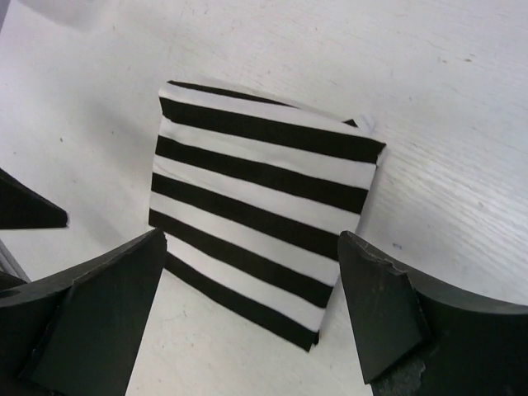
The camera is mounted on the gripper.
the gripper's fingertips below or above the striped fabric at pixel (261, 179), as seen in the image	below
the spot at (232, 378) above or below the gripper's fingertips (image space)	below
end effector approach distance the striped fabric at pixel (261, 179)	0.130 m
